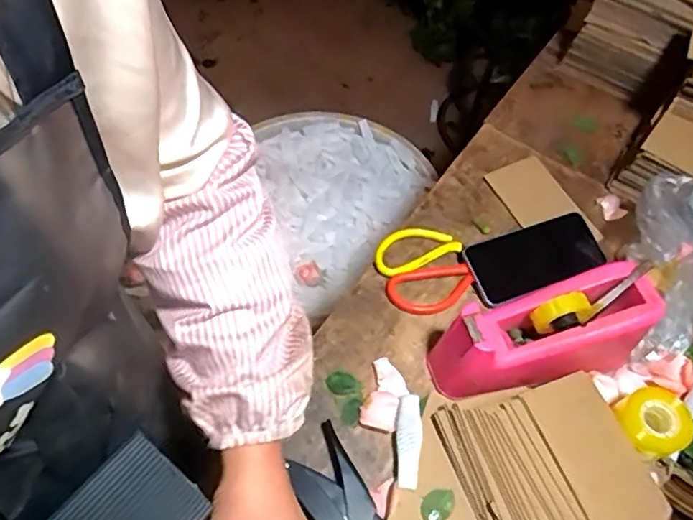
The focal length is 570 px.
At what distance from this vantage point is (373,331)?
0.620m

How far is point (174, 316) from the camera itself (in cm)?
40.4

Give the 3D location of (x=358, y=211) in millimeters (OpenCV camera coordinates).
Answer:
(25, -99, 1175)

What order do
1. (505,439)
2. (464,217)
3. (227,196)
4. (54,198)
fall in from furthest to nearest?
(464,217) → (505,439) → (227,196) → (54,198)

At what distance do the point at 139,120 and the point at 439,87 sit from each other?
173.6cm

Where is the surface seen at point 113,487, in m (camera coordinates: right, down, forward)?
(-0.148, 0.144, 0.359)

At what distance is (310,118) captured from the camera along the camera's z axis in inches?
55.13

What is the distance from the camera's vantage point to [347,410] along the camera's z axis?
57.5cm

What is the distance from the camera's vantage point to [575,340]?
54.1cm

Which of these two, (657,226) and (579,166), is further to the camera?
(579,166)

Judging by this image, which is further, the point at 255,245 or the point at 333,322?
the point at 333,322

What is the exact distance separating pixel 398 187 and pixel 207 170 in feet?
2.848

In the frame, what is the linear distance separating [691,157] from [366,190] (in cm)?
62.6

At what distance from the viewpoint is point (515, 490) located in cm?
50.8

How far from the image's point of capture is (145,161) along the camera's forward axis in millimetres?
334

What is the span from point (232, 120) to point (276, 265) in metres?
0.109

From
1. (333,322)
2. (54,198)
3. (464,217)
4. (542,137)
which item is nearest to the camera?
(54,198)

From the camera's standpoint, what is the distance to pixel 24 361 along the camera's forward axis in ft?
0.833

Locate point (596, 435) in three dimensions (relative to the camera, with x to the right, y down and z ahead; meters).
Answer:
(0.235, 0.165, 0.546)

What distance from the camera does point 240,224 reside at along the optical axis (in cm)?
40.2

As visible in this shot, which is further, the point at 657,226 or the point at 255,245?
the point at 657,226

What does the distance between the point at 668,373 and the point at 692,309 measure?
0.079m

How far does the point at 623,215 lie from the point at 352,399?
1.340 feet
